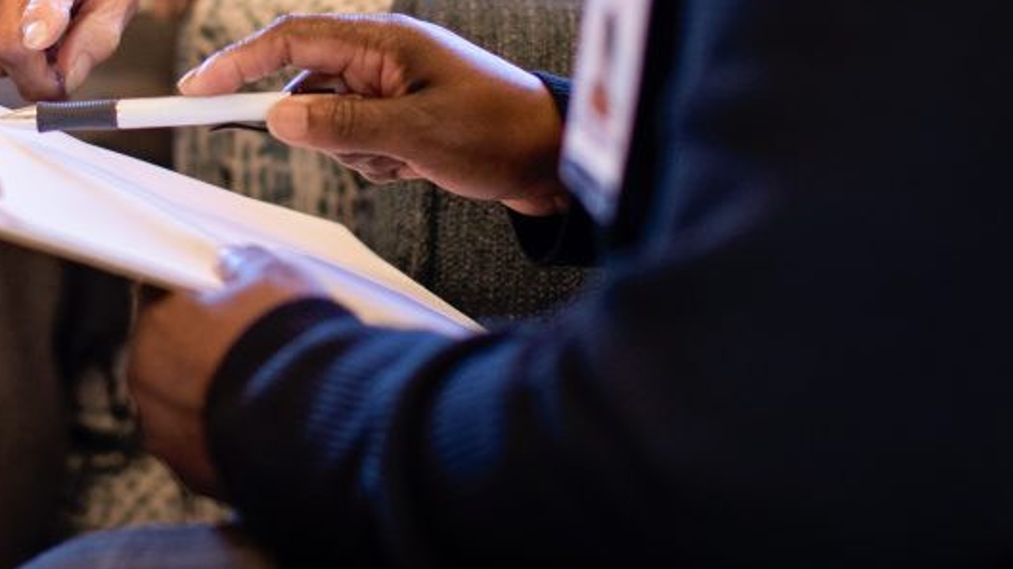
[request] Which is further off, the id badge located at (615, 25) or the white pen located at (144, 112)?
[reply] The white pen sits farther back.
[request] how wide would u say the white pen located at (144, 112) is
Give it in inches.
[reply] roughly 0.4 in
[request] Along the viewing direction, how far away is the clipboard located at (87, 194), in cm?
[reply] 92.7 cm.
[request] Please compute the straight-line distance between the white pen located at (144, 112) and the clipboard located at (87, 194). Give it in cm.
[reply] roughly 11.0 cm
